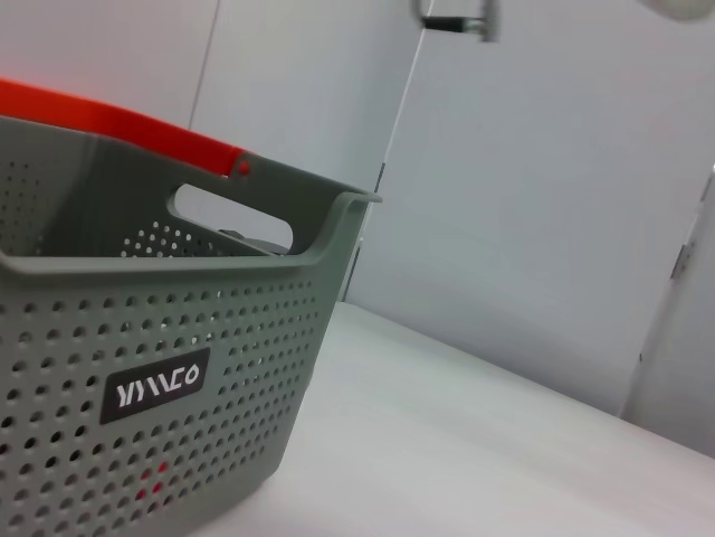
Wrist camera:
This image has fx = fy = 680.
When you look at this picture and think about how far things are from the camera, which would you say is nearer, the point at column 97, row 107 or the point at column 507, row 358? The point at column 97, row 107.
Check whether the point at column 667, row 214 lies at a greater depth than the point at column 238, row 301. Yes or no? Yes.
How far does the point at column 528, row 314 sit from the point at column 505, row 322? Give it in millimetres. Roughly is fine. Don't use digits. Thirty-two millimetres.
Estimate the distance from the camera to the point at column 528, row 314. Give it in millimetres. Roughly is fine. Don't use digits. Eight hundred ninety-six millimetres.
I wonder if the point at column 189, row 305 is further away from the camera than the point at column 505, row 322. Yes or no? No.
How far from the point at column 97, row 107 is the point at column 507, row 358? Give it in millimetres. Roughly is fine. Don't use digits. Six hundred ten millimetres.
